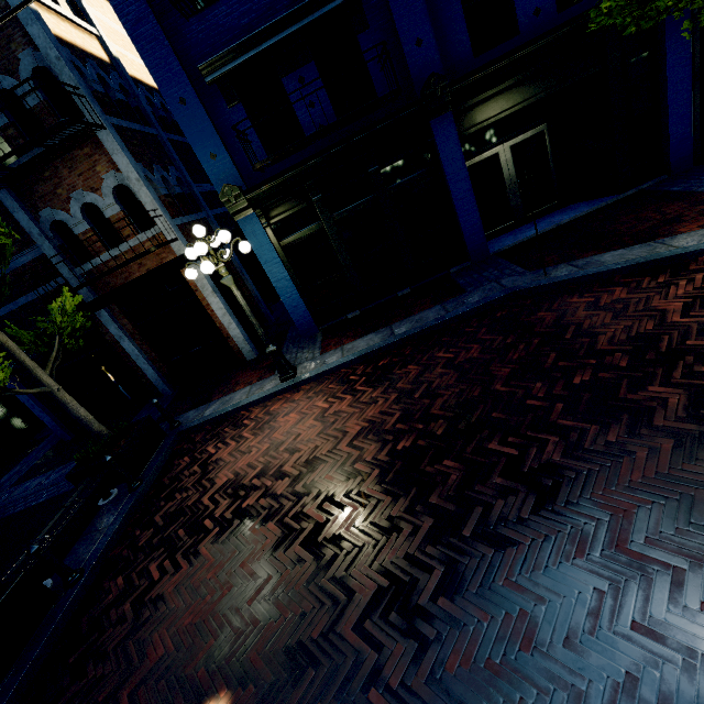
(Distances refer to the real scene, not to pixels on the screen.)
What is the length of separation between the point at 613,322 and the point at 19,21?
12.6 m

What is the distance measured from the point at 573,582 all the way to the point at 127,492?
751 cm

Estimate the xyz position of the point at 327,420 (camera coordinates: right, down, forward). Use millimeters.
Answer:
(-444, 1233, 6312)

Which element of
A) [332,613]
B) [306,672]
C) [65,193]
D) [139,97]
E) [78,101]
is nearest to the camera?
[306,672]

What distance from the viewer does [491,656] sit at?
2.69 meters

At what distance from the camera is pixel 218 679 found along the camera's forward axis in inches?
134

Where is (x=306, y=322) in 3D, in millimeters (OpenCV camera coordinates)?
(-1275, -814, 9828)

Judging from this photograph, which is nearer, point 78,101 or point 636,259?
point 636,259

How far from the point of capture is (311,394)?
738 cm

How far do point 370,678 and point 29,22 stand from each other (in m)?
12.2

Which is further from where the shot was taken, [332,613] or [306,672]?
[332,613]

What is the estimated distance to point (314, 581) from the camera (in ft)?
12.5

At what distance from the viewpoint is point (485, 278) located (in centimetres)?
817

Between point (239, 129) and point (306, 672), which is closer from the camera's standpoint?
point (306, 672)

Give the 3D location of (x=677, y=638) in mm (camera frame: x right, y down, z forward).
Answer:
(2177, 1919, 2357)

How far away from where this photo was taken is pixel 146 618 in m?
4.36

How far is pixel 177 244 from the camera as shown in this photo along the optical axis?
9.07 meters

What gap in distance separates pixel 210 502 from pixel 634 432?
19.3 feet

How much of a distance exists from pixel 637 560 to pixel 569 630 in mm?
791

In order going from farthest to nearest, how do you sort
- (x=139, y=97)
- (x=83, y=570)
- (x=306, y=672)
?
(x=139, y=97) → (x=83, y=570) → (x=306, y=672)

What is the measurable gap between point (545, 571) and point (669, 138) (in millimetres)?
10299

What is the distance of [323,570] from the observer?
3.88 m

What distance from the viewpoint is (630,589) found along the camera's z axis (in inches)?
105
